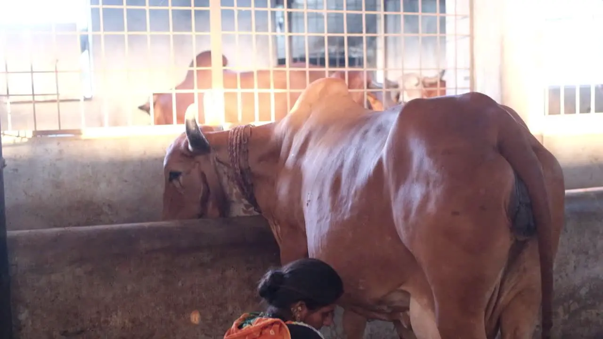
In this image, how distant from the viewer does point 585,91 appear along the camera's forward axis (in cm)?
657

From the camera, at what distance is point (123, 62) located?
8.73 metres

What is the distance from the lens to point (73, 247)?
2.92m

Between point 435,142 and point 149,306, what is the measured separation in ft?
5.91

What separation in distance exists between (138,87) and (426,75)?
3.99 m

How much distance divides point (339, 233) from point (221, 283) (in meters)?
1.08

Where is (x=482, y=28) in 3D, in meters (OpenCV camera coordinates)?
(1.41, -1.10, 4.80)

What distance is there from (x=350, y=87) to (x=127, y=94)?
2344 mm

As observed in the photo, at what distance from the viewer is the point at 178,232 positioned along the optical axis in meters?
3.02

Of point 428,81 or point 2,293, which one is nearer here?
point 2,293

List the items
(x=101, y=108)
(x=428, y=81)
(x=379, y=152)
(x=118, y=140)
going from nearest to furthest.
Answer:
1. (x=379, y=152)
2. (x=118, y=140)
3. (x=428, y=81)
4. (x=101, y=108)

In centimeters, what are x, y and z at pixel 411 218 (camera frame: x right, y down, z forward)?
(33, 15, 187)

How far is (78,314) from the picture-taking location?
9.75 feet

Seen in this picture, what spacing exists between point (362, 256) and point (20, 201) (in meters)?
2.72

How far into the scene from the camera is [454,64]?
5.25m

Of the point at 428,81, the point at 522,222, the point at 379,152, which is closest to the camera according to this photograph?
the point at 522,222

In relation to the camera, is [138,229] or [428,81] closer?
[138,229]

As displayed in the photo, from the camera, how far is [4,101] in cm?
630

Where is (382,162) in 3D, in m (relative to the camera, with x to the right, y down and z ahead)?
(0.27, -0.02, 2.07)

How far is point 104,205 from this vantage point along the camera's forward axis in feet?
13.4

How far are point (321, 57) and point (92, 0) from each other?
11.5ft

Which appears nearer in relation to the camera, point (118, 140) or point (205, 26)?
point (118, 140)

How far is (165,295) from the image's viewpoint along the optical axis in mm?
3035
